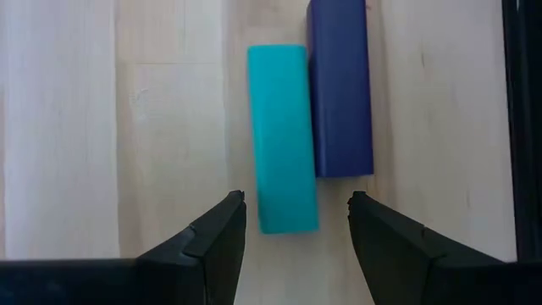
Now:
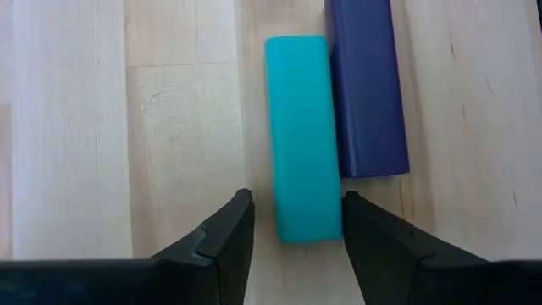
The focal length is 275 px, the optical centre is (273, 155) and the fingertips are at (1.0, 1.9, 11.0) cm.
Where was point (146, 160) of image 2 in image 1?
[134, 154]
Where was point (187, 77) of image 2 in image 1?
[175, 76]
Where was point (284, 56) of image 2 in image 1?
[265, 64]
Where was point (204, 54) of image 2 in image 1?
[191, 54]
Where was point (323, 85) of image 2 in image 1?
[301, 91]
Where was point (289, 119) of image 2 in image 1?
[268, 123]
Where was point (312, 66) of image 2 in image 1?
[290, 73]
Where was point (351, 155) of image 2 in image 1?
[322, 156]
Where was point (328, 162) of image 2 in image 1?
[302, 162]
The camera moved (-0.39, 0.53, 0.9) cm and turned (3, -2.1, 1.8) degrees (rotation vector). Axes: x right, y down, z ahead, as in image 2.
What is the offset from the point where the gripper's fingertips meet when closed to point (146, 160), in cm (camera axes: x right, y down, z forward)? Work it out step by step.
Match in image 1: (134, 154)
Lens distortion: small
With the camera's turn undone = (134, 154) rotated by (-3, 2.1, -1.8) degrees = (146, 172)
Parallax in y = 172 - 160 = 12 px
Pixels from centre = 172 - 155 = 17 px
Depth = (focal length * move down - pixels from centre * move ahead) / parallax = (275 * 0.53 - 17 * 0.9) / 12 = (145.75 - 15.3) / 12 = 130.45 / 12 = 10.9 cm
Right of the camera = (x - centre x) * depth / focal length = (146 - 273) * 10.9 / 275 = -5.0 cm
Down from the camera = (y - centre y) * depth / focal length = (160 - 155) * 10.9 / 275 = 0.2 cm
From the fingertips = (right, down, depth) - fingertips = (-5.0, 0.2, 10.9) - (1.0, 1.9, 11.0) = (-6.0, -1.7, -0.1) cm
Between the fingers? no
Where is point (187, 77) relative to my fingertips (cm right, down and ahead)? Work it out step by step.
Match in image 1: (175, 76)
Lens distortion: small
With the camera's turn undone = (175, 76) rotated by (-3, 2.1, -1.8) degrees = (185, 95)
Parallax in y = 95 - 77 = 18 px
Pixels from centre = 95 - 155 = -60 px
Depth = (focal length * move down - pixels from centre * move ahead) / parallax = (275 * 0.53 - (-60) * 0.9) / 18 = (145.75 - (-54)) / 18 = 199.75 / 18 = 11.1 cm
Right of the camera = (x - centre x) * depth / focal length = (187 - 273) * 11.1 / 275 = -3.5 cm
Down from the camera = (y - centre y) * depth / focal length = (77 - 155) * 11.1 / 275 = -3.1 cm
From the fingertips = (right, down, depth) - fingertips = (-3.5, -3.1, 11.1) - (1.0, 1.9, 11.0) = (-4.5, -5.0, 0.1) cm
Between the fingers? no
